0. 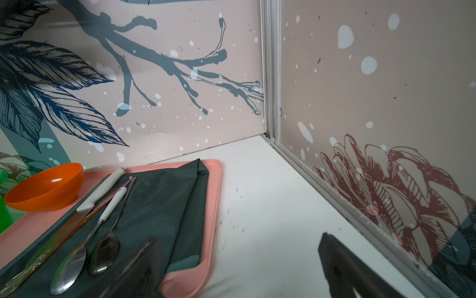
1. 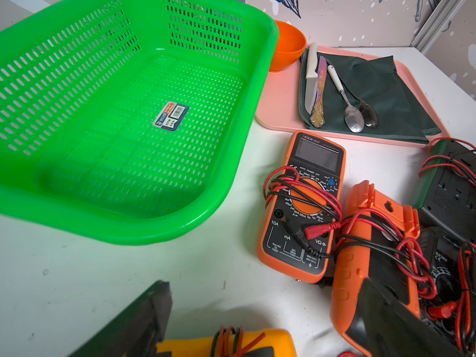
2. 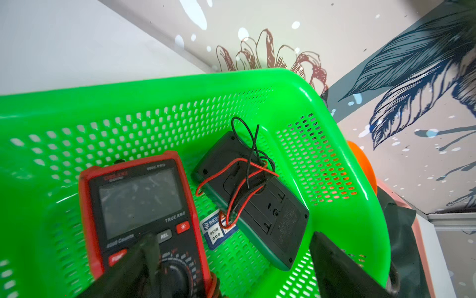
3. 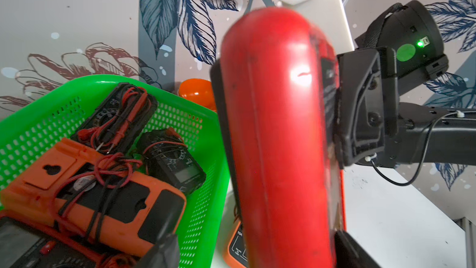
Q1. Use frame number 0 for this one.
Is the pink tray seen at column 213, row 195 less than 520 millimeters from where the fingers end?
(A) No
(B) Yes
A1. B

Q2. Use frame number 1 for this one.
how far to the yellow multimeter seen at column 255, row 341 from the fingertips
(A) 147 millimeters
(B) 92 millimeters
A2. B

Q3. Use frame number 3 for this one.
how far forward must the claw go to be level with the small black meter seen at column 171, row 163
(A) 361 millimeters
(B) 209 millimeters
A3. B

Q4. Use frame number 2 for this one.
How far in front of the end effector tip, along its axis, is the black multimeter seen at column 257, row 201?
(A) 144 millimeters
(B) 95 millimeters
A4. B

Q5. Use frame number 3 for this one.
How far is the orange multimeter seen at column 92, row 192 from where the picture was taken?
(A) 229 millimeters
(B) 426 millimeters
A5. A

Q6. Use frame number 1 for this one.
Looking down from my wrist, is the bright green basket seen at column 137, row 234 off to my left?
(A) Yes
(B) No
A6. A

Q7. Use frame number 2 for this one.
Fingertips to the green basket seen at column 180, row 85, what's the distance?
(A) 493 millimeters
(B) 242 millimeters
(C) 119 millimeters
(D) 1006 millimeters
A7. C

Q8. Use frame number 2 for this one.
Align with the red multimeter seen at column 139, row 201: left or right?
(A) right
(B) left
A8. B

